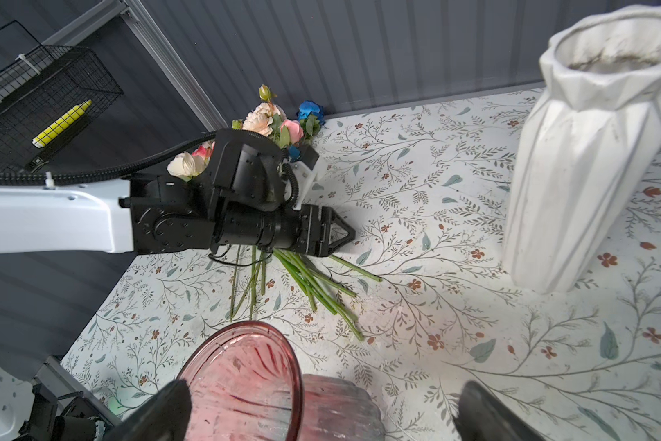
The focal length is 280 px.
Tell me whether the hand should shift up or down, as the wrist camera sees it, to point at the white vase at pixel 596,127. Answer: up
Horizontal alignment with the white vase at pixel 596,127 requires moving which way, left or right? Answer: right
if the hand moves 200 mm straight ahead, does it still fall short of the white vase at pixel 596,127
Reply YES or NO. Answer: NO
